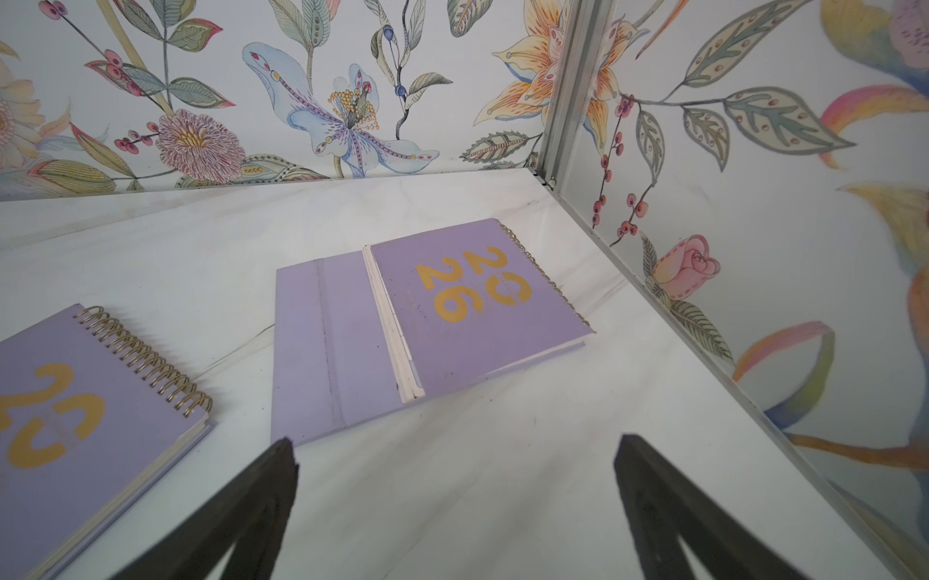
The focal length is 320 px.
[request] Approach-axis distance from fingertips to the corner lilac calendar at (453, 321), please.
[reply] 13.7 cm ahead.
[request] How far should the hand move laterally to line up with the corner lilac calendar at (453, 321)?
[reply] Approximately 0.2 cm left.
